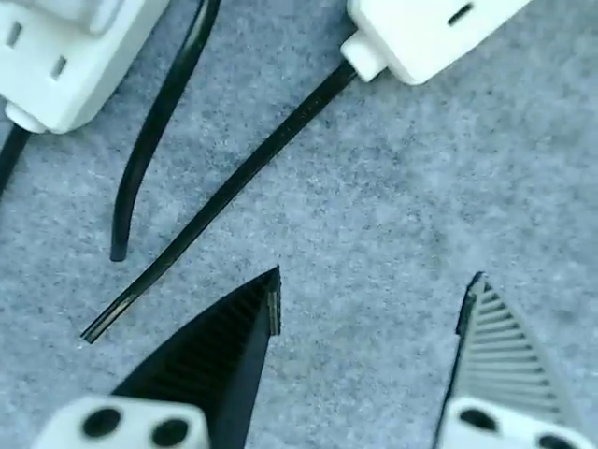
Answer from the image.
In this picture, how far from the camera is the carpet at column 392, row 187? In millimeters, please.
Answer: 136
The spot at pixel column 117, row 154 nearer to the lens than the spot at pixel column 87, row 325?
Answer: Yes.
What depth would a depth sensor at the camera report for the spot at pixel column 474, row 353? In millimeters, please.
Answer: 93
